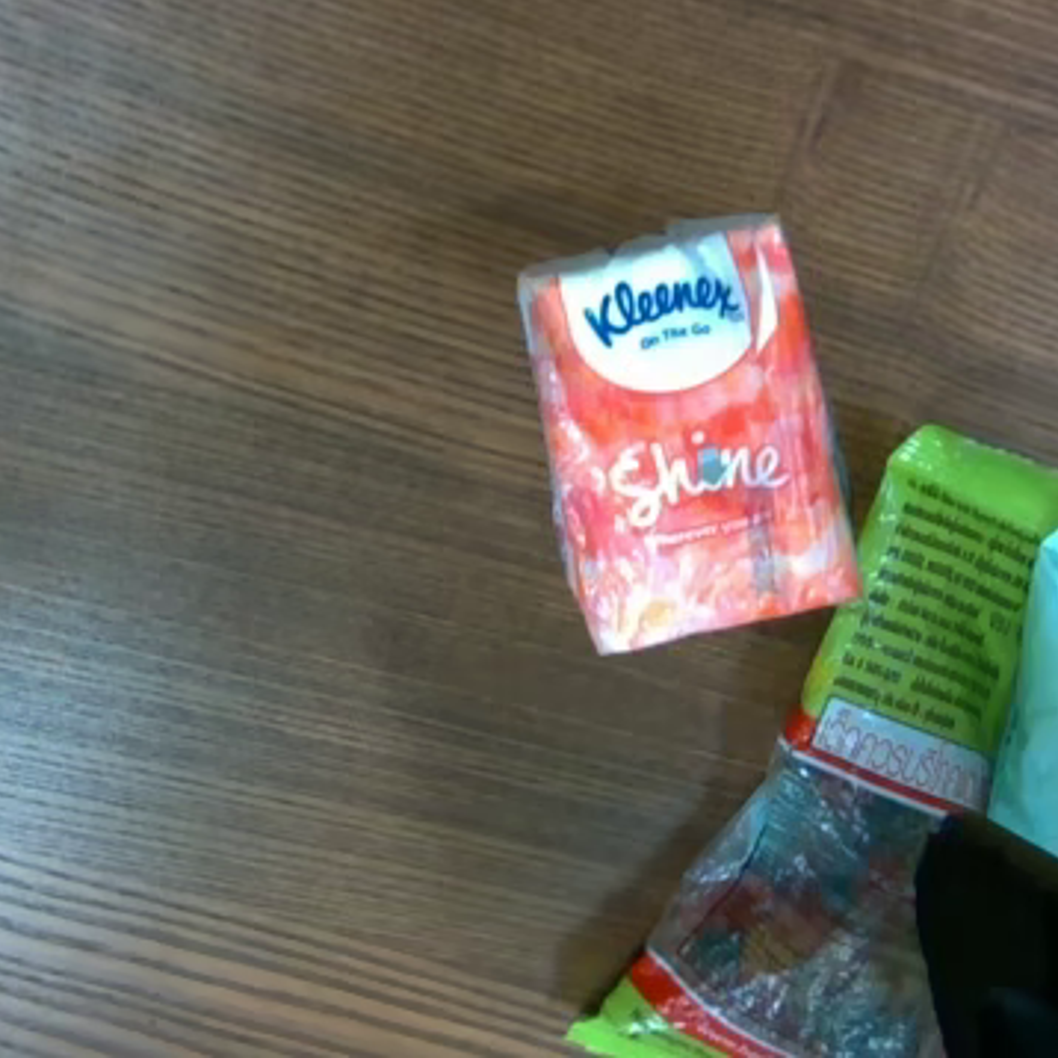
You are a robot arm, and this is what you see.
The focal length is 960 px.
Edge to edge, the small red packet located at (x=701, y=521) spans 5 cm.
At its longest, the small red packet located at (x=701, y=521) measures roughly 7 cm.
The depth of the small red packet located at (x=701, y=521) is 18 cm.
